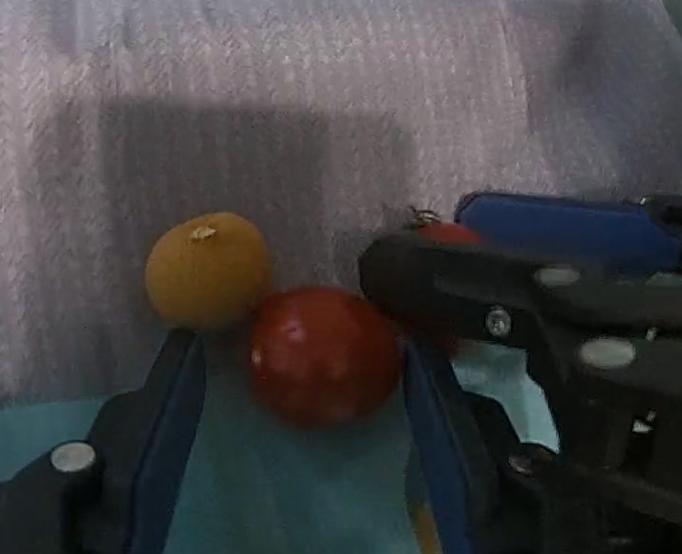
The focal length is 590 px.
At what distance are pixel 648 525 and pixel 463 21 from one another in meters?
0.14

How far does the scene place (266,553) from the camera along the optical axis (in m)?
0.11

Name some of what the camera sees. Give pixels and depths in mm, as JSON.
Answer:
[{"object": "yellow-orange fruit", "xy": [207, 269], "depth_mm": 114}, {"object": "red fruit", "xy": [324, 357], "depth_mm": 108}]

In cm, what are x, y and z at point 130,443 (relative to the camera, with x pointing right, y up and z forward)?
(-3.1, -2.6, 8.1)

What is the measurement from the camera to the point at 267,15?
0.13 m

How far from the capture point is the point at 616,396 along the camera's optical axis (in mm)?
67

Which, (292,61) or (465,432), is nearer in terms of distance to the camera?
(465,432)

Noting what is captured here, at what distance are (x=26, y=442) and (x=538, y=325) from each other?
0.10m

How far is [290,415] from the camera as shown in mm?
111

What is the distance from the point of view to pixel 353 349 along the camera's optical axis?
0.11 metres

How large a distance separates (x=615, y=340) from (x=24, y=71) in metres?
0.12

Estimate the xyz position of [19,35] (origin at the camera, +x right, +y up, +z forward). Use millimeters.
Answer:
(-74, 53, 111)

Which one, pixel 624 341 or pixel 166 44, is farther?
pixel 166 44

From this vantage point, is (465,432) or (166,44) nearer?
(465,432)

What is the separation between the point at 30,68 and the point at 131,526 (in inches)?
3.81

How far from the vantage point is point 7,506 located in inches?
2.58

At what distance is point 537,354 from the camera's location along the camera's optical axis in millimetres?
89

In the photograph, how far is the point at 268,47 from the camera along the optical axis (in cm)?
13.0
